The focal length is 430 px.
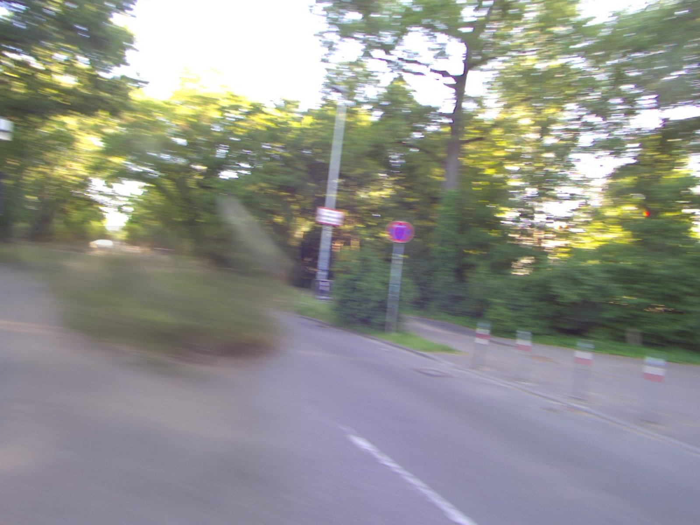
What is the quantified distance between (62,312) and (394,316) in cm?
848

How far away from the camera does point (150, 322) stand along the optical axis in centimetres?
953

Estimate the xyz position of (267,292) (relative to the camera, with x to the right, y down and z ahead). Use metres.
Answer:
(-3.92, 1.35, 20.42)

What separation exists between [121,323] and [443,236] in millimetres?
14725

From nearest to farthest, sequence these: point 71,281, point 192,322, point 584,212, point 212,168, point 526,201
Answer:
point 192,322 → point 71,281 → point 584,212 → point 526,201 → point 212,168

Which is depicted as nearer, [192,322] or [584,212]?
[192,322]

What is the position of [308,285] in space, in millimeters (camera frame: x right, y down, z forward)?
(-3480, 1827, 35522)

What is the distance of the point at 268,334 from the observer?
1023 cm

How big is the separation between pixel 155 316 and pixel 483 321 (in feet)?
38.7

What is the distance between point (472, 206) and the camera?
20.5m

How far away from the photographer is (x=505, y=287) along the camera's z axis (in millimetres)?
17083

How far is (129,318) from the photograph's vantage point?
9.68m

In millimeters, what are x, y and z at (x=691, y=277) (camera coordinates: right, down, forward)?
(11234, 472, 14524)

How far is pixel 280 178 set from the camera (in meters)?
26.5

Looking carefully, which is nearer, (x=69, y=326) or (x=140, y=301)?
(x=69, y=326)

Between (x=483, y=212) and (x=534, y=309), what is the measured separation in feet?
17.2

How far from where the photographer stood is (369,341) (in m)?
11.9

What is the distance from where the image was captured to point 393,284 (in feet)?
42.5

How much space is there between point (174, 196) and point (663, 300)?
128 ft

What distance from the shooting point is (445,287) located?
65.6ft

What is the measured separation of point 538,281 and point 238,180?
16.9 meters

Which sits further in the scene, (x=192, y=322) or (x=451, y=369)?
(x=192, y=322)

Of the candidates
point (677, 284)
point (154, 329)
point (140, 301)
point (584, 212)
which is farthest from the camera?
point (584, 212)
